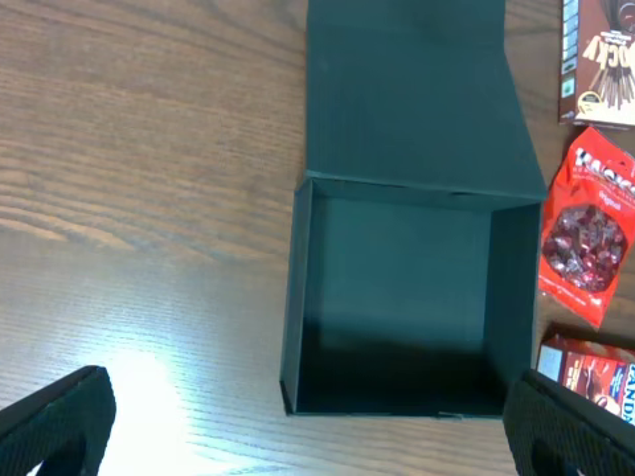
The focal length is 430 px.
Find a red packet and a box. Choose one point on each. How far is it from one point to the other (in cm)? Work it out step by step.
Red packet: at (598, 205), depth ≈ 40.9 cm
Box: at (418, 197), depth ≈ 37.4 cm
Offset in the image plane ≈ 18.3 cm
Depth offset = 40.9 − 37.4 = 3.5 cm
Total distance = √(offset in the image plane² + depth offset²) = √(18.3² + 3.5²) = 18.6 cm
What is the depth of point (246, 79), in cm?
40.0
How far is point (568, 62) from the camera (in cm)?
42.7
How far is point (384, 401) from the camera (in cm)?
35.9
